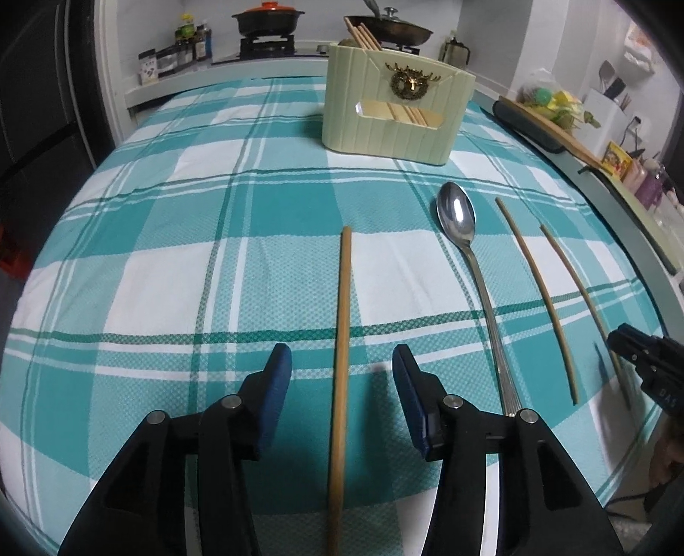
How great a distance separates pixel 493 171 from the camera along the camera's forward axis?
31.4 cm

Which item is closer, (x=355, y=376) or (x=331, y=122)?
(x=355, y=376)

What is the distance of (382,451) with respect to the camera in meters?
0.109

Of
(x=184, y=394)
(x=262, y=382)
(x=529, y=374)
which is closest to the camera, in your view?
(x=262, y=382)

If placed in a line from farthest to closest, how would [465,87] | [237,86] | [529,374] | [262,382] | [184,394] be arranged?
[237,86] → [465,87] → [529,374] → [184,394] → [262,382]

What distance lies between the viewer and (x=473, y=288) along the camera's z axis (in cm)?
17.8

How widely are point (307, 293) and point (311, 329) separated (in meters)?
0.024

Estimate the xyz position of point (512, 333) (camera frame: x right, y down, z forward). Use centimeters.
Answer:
(12.1, 3.9, 15.8)

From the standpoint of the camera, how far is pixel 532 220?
0.254 meters

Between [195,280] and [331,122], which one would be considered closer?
[195,280]

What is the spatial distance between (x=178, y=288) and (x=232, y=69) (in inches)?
25.74

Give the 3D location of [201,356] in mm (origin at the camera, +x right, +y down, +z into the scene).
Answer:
(-78, 43, 128)

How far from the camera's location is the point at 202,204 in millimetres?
205

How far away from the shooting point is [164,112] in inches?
15.31

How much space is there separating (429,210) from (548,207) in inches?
8.91

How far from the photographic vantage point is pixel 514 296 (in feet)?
0.586

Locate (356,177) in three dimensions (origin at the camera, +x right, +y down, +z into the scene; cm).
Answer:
(1.5, -9.8, 24.7)

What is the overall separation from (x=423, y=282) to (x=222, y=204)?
174 millimetres

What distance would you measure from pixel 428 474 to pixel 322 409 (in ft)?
0.216

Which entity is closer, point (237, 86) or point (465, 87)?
point (465, 87)

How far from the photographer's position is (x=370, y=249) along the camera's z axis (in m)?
0.189

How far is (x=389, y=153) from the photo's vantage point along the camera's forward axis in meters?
0.280

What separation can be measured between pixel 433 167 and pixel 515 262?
6.15 inches
